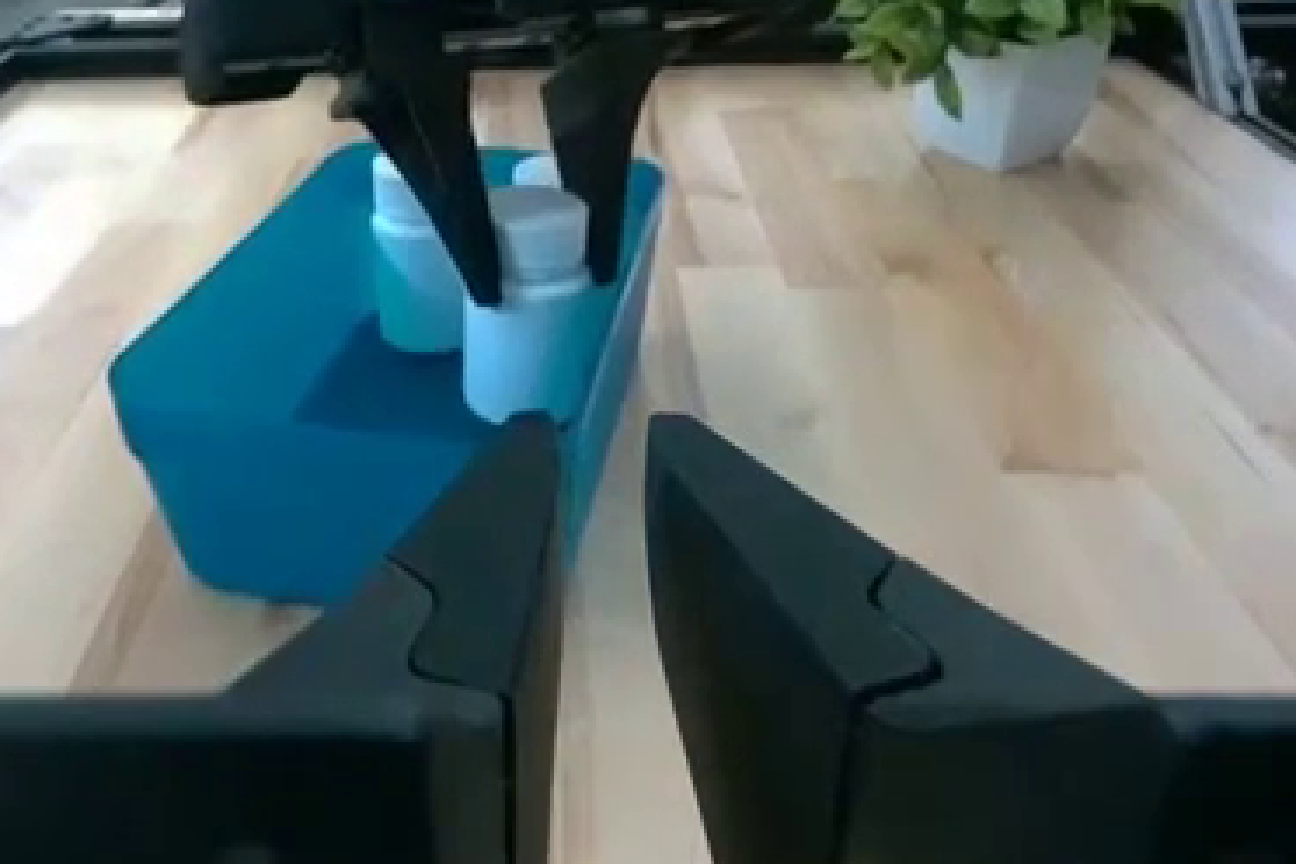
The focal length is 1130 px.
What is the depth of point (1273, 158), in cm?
58.2
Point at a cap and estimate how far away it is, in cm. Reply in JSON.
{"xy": [541, 217], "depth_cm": 33.0}
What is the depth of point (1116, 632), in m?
0.302
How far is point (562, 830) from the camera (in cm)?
25.9
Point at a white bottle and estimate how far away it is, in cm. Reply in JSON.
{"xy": [416, 276], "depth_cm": 39.9}
